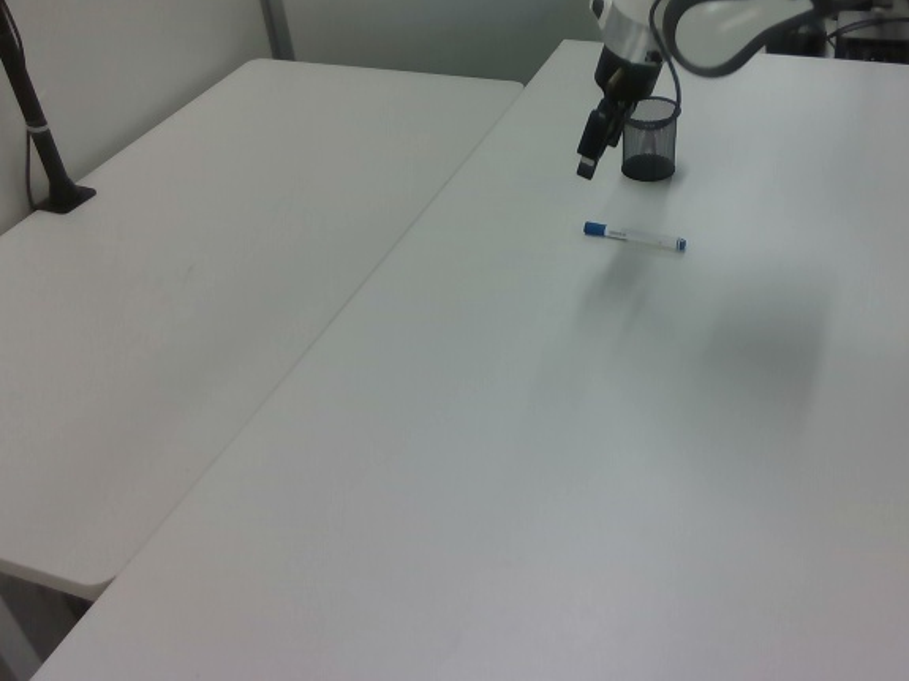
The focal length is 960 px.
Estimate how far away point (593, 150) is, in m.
1.175
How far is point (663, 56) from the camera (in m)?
1.109
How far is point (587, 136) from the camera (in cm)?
116.0
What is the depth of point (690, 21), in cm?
96.2
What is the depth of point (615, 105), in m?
1.156
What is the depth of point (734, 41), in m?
0.957
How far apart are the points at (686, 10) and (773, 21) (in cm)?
8.6
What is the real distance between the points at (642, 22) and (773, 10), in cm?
18.3
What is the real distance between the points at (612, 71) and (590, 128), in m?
0.071
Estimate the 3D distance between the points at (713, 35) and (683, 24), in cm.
3.3
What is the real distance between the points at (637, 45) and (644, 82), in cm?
5.7
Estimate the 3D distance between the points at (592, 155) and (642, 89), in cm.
9.8
